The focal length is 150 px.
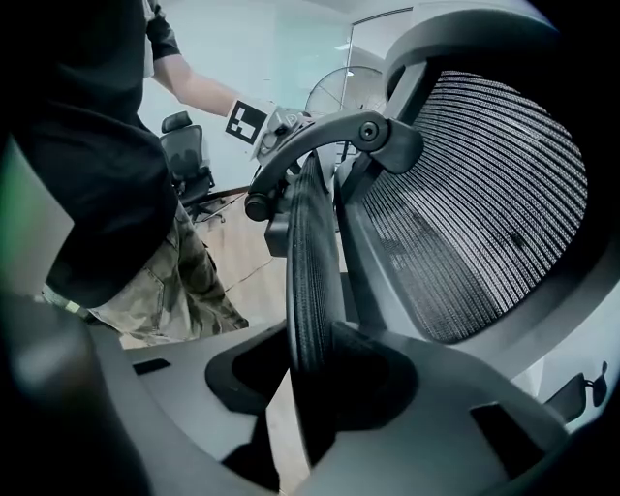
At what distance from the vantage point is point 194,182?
4.227 ft

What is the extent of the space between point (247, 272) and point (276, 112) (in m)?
1.22

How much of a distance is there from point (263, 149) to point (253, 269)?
1151mm

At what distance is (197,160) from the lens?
4.013ft

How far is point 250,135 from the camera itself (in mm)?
180

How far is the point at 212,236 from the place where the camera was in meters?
1.41

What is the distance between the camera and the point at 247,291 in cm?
109.6

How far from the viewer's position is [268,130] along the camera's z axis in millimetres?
175

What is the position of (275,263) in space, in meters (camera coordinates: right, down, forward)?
(-0.313, 0.149, 1.271)

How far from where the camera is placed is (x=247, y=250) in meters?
1.34

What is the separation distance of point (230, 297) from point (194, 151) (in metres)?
1.56

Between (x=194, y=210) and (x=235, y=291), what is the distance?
1165 millimetres

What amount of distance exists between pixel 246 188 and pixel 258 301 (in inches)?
62.53

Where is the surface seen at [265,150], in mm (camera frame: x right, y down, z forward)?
(-73, -158, 208)

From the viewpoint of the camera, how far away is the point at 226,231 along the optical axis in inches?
57.90

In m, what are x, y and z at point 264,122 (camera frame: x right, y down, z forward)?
(-0.065, -0.177, 0.166)

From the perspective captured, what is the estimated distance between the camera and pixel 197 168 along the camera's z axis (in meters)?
1.27
